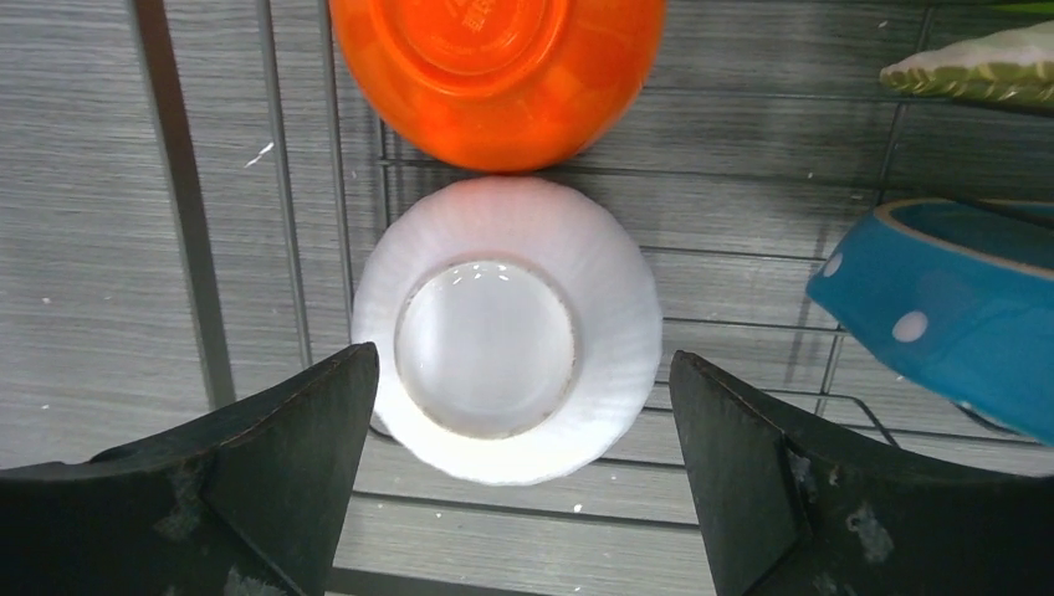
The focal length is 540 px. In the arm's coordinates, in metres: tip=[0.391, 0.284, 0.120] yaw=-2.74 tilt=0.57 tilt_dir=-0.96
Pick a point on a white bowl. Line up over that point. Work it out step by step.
White bowl: at (510, 313)
Going straight down, the gripper lands at: (523, 348)
Gap right in the image ≈ -0.004 m
Gap up in the image ≈ 0.010 m
Image right, in the arm's axes = (cos(yaw), sin(yaw)) = (cos(-2.74), sin(-2.74)) = (-0.920, -0.391)
Image up, in the arm's axes = (-sin(yaw), cos(yaw)) = (0.391, -0.920)
Move = gap right × image right + gap up × image up = -0.004 × (-0.920, -0.391) + 0.010 × (0.391, -0.920) = (0.008, -0.008) m
Goal = tip + move = (0.391, 0.284) + (0.008, -0.008) = (0.399, 0.276) m
Distance to move = √(0.008² + (-0.008)²) = 0.011 m
Lined up to begin with (within 0.02 m)? 0.011 < 0.02, so yes
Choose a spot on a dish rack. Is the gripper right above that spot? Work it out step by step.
Dish rack: at (756, 152)
Going straight down, the gripper lands at: (523, 348)
Gap right in the image ≈ 0.083 m
Gap up in the image ≈ 0.052 m
Image right, in the arm's axes = (cos(yaw), sin(yaw)) = (cos(-2.74), sin(-2.74)) = (-0.920, -0.391)
Image up, in the arm's axes = (-sin(yaw), cos(yaw)) = (0.391, -0.920)
Move = gap right × image right + gap up × image up = 0.083 × (-0.920, -0.391) + 0.052 × (0.391, -0.920) = (-0.056, -0.080) m
Goal = tip + move = (0.391, 0.284) + (-0.056, -0.080) = (0.335, 0.204) m
Distance to move = √((-0.056)² + (-0.080)²) = 0.098 m
Lined up (within 0.02 m)? 0.098 ≥ 0.02, so no
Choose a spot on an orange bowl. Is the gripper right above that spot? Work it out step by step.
Orange bowl: at (499, 80)
Going straight down, the gripper lands at: (523, 348)
Gap right in the image ≈ -0.009 m
Gap up in the image ≈ 0.074 m
Image right, in the arm's axes = (cos(yaw), sin(yaw)) = (cos(-2.74), sin(-2.74)) = (-0.920, -0.391)
Image up, in the arm's axes = (-sin(yaw), cos(yaw)) = (0.391, -0.920)
Move = gap right × image right + gap up × image up = -0.009 × (-0.920, -0.391) + 0.074 × (0.391, -0.920) = (0.037, -0.065) m
Goal = tip + move = (0.391, 0.284) + (0.037, -0.065) = (0.428, 0.219) m
Distance to move = √(0.037² + (-0.065)²) = 0.075 m
Lined up (within 0.02 m)? 0.075 ≥ 0.02, so no
